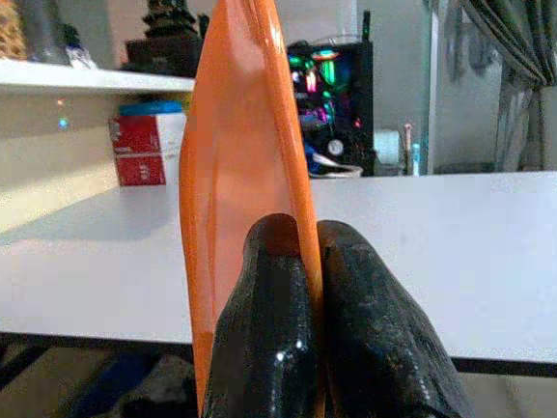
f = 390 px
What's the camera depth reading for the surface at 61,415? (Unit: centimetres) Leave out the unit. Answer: 82.6
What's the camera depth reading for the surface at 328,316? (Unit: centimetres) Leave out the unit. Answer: 6.7
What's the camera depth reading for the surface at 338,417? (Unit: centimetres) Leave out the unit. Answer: 6.4
